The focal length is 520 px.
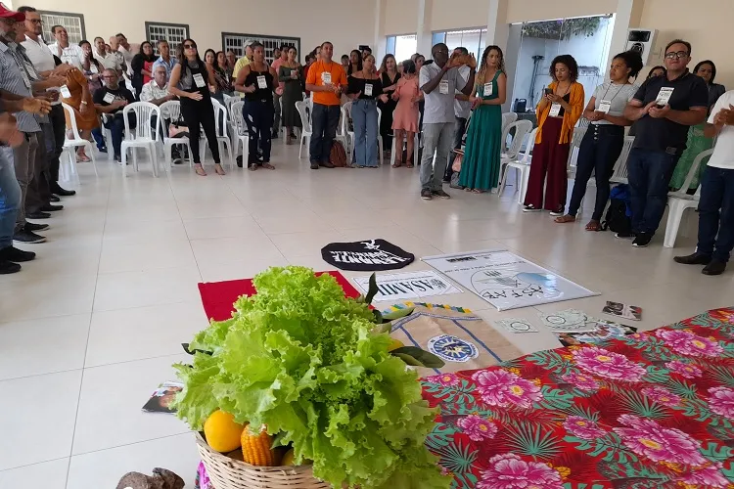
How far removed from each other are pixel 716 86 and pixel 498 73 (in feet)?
6.54

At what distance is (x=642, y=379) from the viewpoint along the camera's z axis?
1305 mm

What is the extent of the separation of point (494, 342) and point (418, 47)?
8639mm

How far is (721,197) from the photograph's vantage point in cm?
348

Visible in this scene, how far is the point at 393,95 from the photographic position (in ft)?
22.2

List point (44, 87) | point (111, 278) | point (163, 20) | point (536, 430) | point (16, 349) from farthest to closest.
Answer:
point (163, 20) > point (44, 87) > point (111, 278) > point (16, 349) > point (536, 430)

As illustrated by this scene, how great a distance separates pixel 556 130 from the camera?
15.3 ft

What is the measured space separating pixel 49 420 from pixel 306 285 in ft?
4.67

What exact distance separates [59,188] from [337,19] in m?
8.42

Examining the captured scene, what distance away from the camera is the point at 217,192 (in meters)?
5.14

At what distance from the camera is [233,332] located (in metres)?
0.78

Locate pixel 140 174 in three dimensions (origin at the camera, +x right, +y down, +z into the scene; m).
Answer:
(-2.56, -0.79, 5.82)

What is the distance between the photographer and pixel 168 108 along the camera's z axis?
6.30m

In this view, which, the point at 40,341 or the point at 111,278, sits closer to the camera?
the point at 40,341

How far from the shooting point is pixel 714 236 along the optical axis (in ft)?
11.8

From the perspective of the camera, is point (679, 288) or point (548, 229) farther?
point (548, 229)

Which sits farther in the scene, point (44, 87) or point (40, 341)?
point (44, 87)

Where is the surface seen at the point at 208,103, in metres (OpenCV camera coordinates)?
(-1.74, -1.55, 5.66)

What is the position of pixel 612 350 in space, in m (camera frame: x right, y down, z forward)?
(0.69, 0.30, 1.45)

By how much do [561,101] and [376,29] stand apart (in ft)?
27.2

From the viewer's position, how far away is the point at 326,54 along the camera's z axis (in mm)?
6270

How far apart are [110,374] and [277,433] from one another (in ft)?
5.19

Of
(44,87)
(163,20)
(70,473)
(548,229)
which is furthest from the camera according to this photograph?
(163,20)
